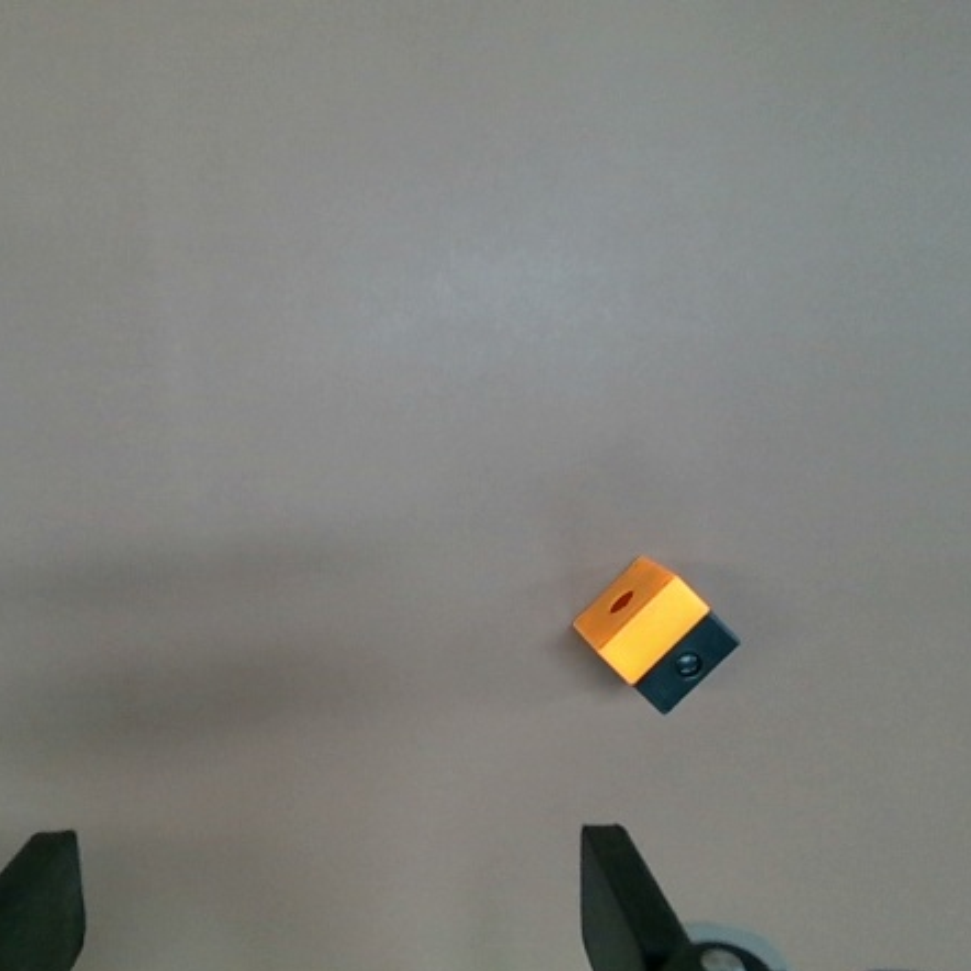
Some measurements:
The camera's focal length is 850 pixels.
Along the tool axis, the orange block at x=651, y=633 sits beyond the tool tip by 38.0 cm.
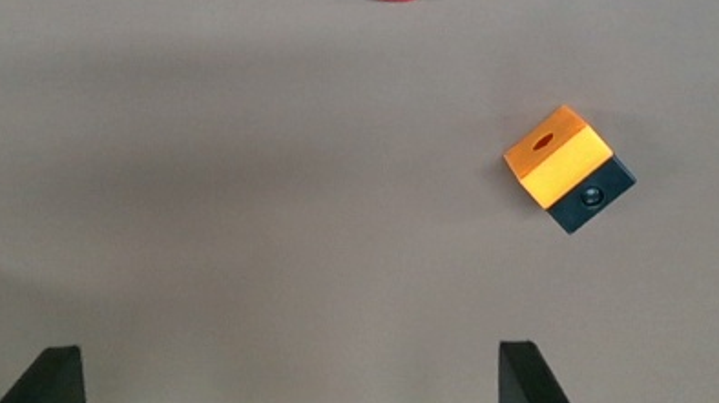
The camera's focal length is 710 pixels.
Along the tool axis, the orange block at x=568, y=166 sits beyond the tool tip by 39.8 cm.
